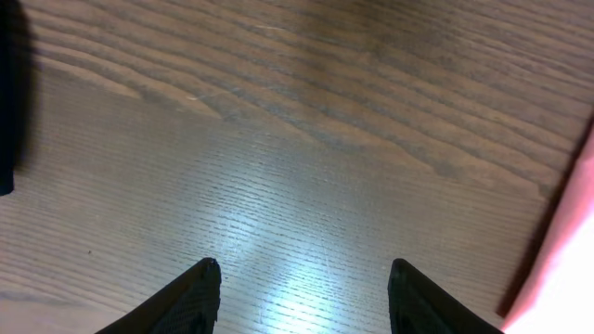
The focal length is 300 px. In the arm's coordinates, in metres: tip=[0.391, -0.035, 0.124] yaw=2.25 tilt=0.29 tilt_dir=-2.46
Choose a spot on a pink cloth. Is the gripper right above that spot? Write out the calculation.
Pink cloth: at (551, 310)
Going straight down, the gripper lands at: (298, 183)
Offset right in the image ≈ 0.197 m
Offset up in the image ≈ -0.098 m
Image right, in the arm's axes = (cos(yaw), sin(yaw)) = (cos(2.25), sin(2.25)) = (-0.628, 0.778)
Image up, in the arm's axes = (-sin(yaw), cos(yaw)) = (-0.778, -0.628)
Move = offset right × image right + offset up × image up = 0.197 × (-0.628, 0.778) + (-0.098) × (-0.778, -0.628) = (-0.047, 0.215) m
New position = tip + move = (0.391, -0.035) + (-0.047, 0.215) = (0.344, 0.180) m
Distance to move = √((-0.047)² + 0.215²) = 0.220 m
Lined up (within 0.02 m)? 0.220 ≥ 0.02, so no
